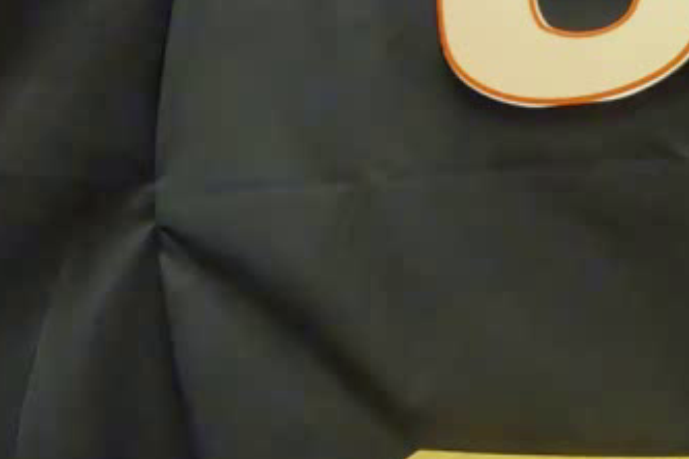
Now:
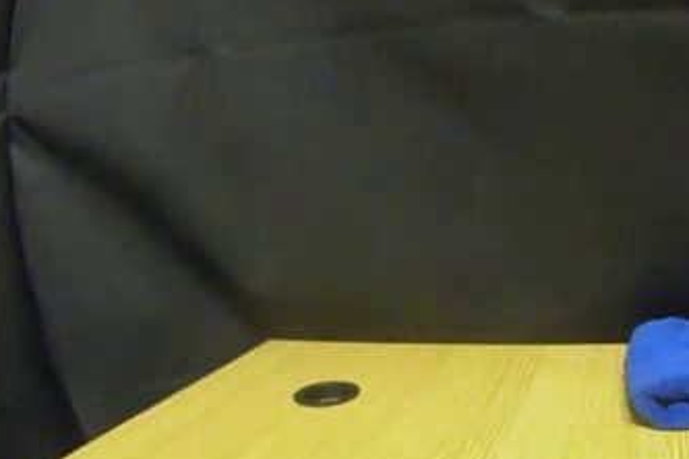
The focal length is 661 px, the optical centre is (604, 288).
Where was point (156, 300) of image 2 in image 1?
[309, 409]
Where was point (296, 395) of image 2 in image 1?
out of view
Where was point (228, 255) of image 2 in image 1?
[385, 373]
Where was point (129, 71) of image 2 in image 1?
[282, 191]
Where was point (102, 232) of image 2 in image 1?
[255, 343]
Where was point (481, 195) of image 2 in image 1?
[635, 322]
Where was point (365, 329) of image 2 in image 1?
[521, 445]
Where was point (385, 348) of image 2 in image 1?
out of view
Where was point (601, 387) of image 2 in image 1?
out of view
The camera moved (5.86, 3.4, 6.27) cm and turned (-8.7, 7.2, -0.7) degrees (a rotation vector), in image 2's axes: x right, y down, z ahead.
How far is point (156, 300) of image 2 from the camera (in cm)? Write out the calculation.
Same point in image 1: (309, 409)
Lens distortion: too large to triangulate
Depth ≈ 59.4 cm
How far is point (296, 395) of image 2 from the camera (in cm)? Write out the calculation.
Same point in image 1: out of view, so can't triangulate
Depth ≈ 50.8 cm
